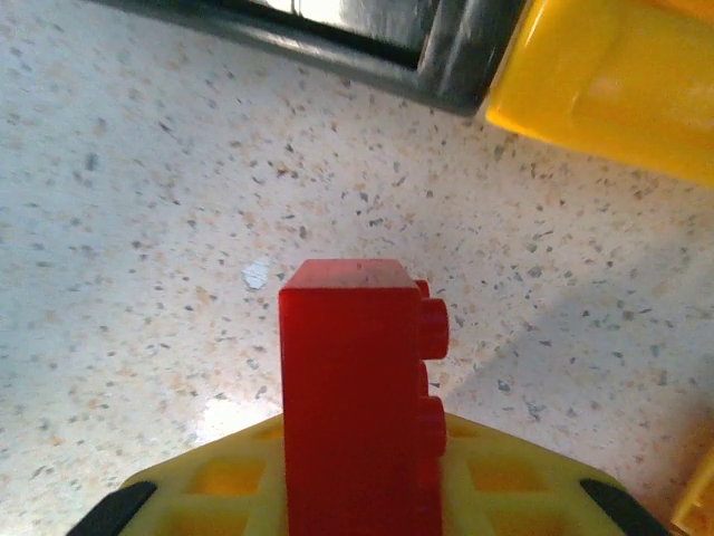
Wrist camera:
- 3D distance between pixel 451,278 and the red lego at 357,413 (millimeters): 75
- the red lego at 357,413 depth (millimeters): 61
- pixel 597,152 depth (from camera) (millimeters): 95
- distance camera to pixel 451,278 (millimeters): 129
